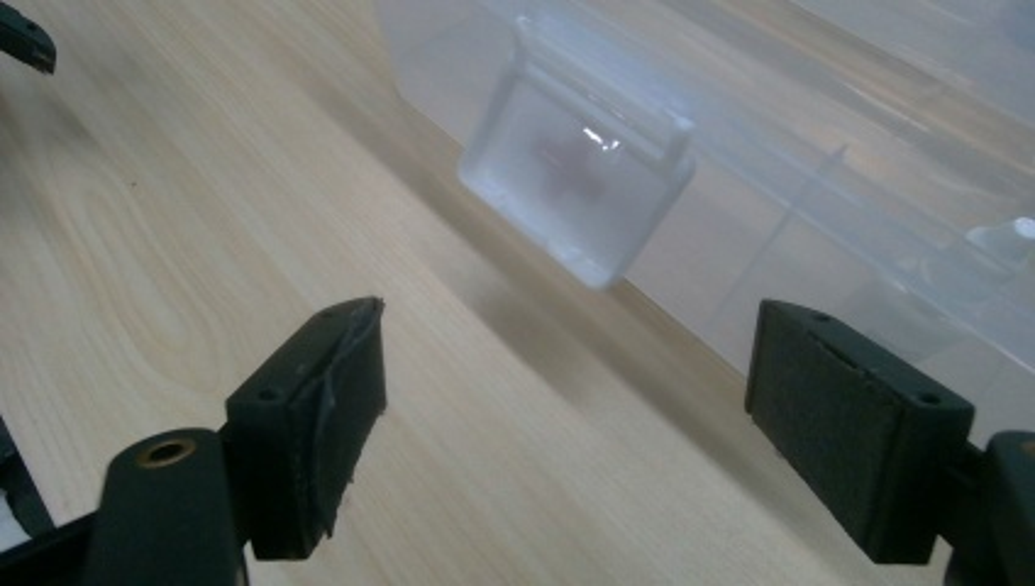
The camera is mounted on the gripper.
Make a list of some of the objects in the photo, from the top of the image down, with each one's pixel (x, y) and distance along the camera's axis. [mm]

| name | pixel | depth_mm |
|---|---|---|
| clear plastic container | [870, 164] | 253 |
| black plastic part | [294, 433] | 82 |
| black plastic part | [872, 435] | 88 |
| black plastic part | [164, 516] | 66 |

